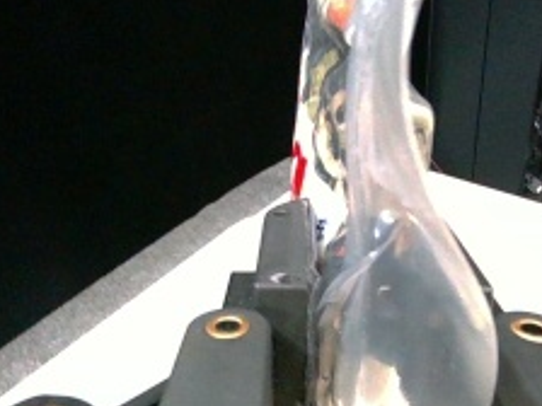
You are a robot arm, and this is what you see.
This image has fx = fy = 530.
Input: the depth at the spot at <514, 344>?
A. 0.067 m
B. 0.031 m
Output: A. 0.067 m
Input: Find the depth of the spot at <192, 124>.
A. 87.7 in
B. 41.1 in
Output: B. 41.1 in
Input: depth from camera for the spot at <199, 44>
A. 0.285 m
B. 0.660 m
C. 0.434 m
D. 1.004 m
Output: D. 1.004 m
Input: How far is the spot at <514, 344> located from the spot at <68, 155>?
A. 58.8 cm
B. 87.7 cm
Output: B. 87.7 cm
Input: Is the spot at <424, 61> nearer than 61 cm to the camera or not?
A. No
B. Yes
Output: A. No
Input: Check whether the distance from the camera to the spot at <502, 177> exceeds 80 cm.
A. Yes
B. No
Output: A. Yes
